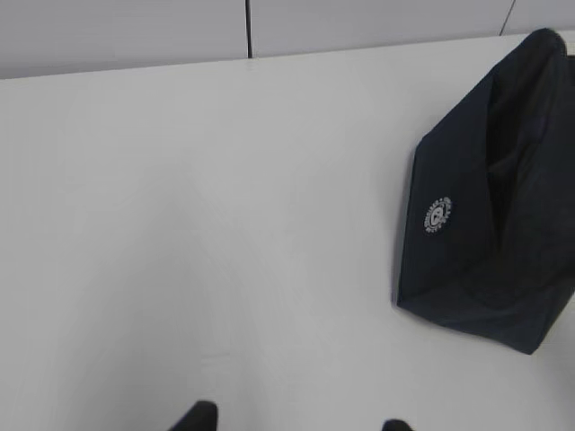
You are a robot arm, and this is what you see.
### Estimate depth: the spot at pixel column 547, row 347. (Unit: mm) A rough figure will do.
383 millimeters

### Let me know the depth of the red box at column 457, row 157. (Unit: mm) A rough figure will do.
Not visible

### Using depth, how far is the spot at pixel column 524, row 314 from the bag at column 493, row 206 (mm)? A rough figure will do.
86 millimeters

